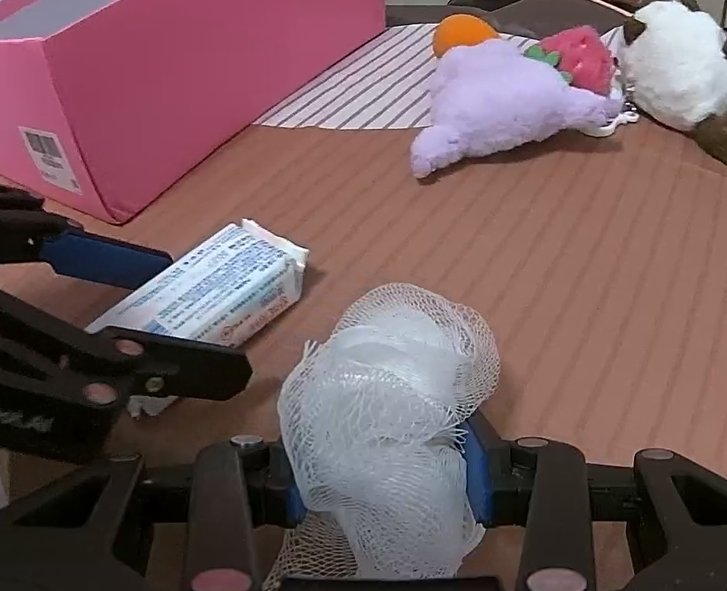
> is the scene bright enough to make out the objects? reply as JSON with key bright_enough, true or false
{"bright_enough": true}
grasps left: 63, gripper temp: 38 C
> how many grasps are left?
There are 63 grasps left.
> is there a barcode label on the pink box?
Yes, there's a barcode label on the side of the pink box.
> How far does the camera sit from the point at (24, 62) in mm? Roughly is fine.
As far as I can tell, the point at (24, 62) is 222 millimeters from the camera.
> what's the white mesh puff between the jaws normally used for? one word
Washing
> Estimate how far from the lens the point at (597, 446) is. (in mm) Roughly is fine.
Seen from the camera, the point at (597, 446) lies at a depth of 175 millimeters.
> How much farther from the viewer is the strawberry plush at (578, 59) than the point at (607, 509) in mm? Roughly is fine.
The depth of the strawberry plush at (578, 59) minus the depth of the point at (607, 509) comes out to 210 millimeters.
